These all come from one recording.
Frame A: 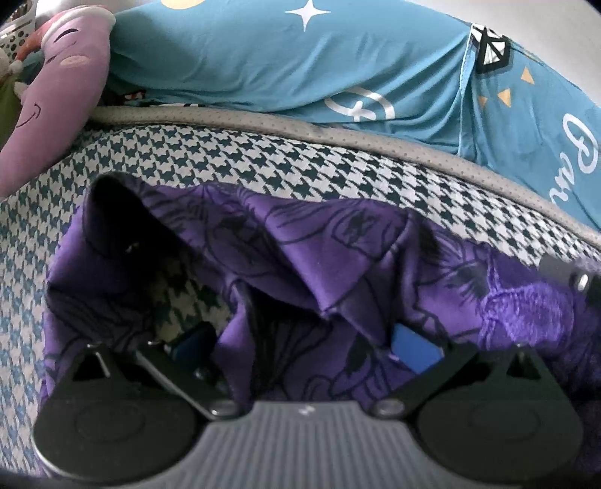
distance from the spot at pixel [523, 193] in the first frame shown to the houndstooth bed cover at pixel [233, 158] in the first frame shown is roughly 32 centimeters
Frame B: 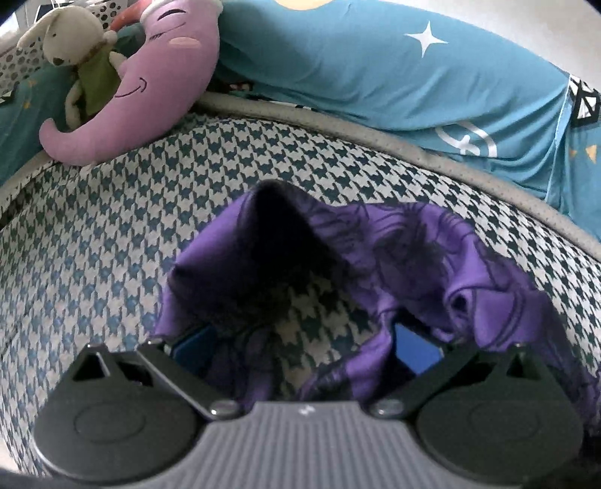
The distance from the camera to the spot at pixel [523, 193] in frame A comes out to 25 centimeters.
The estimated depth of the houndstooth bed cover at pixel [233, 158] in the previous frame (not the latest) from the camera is 24 centimeters.
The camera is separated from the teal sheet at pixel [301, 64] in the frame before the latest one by 25 centimeters.
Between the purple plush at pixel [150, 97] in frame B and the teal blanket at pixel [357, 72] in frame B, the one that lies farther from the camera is the teal blanket.
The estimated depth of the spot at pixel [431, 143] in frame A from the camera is 27 centimeters.
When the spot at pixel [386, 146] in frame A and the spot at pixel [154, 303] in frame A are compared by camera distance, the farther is the spot at pixel [386, 146] in frame A.
